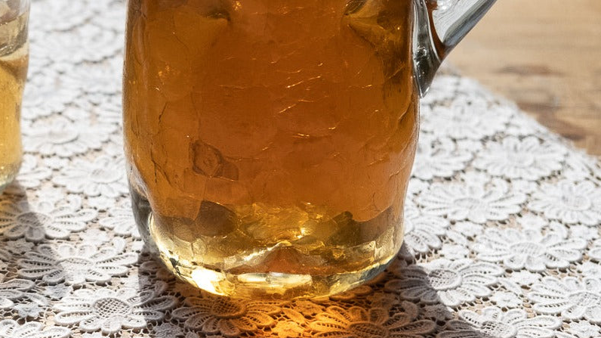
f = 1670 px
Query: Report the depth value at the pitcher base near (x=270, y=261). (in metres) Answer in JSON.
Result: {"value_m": 0.65}
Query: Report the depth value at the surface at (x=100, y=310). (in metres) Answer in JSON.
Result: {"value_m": 0.67}
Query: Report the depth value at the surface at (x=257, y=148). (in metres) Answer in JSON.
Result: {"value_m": 0.63}
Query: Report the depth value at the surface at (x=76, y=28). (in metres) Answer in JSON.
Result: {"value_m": 0.92}
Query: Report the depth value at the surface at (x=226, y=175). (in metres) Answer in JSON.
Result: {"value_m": 0.64}
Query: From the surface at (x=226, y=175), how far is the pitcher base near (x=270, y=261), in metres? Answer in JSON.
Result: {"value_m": 0.04}
